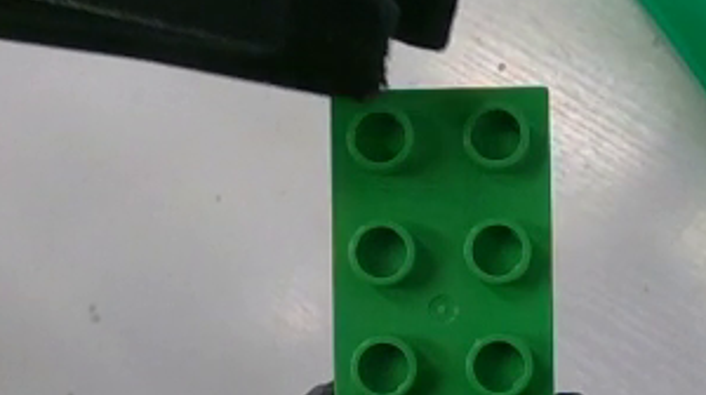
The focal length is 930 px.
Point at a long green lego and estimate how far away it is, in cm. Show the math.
Position in the image: (441, 170)
Endpoints: (337, 386), (551, 383)
Apparent span = √((551 - 337)² + (386 - 383)²) = 214 px
Real span ≈ 3.0 cm
Distance = focal length × real span / apparent span = 930 × 3.0 / 214 = 13.0 cm
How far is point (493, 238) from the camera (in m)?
0.13
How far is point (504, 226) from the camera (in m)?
0.13
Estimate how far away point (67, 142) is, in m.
0.45
